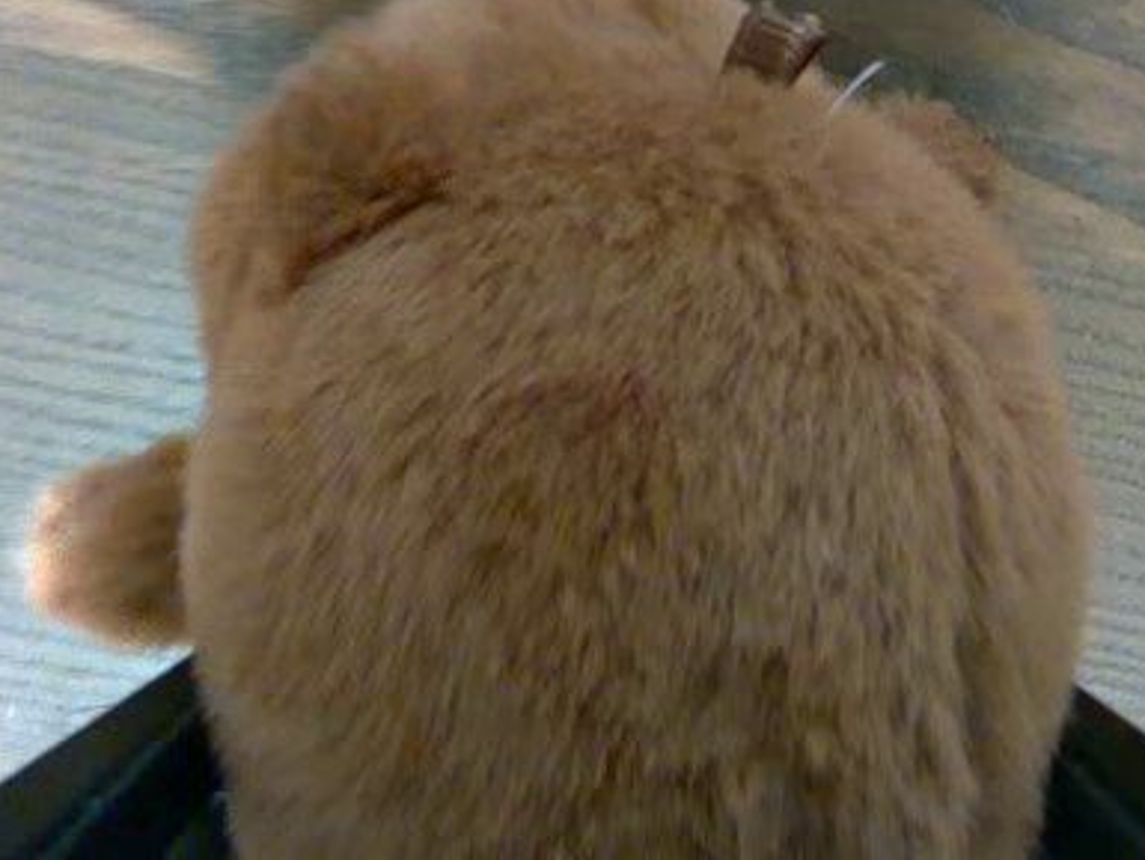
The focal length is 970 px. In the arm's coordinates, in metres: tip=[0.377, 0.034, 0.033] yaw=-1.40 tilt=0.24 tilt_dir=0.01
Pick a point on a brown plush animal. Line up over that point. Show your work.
Brown plush animal: pixel (605, 534)
Where the gripper would land: (584, 492)
Offset right in the picture ≈ -0.001 m
Offset up in the picture ≈ 0.026 m (measured parallel to the ground, though from here the point appears below the landing spot)
Picture right, in the arm's axes = (cos(yaw), sin(yaw)) = (cos(-1.40), sin(-1.40)) = (0.170, -0.985)
Picture up, in the arm's axes = (-sin(yaw), cos(yaw)) = (0.985, 0.170)
Move = offset right × picture right + offset up × picture up = -0.001 × (0.170, -0.985) + 0.026 × (0.985, 0.170) = (0.025, 0.005) m
New position = tip + move = (0.377, 0.034) + (0.025, 0.005) = (0.402, 0.039) m
Length of the move = √(0.025² + 0.005²) = 0.025 m
Lined up before the move (within 0.02 m)? 0.025 ≥ 0.02, so no
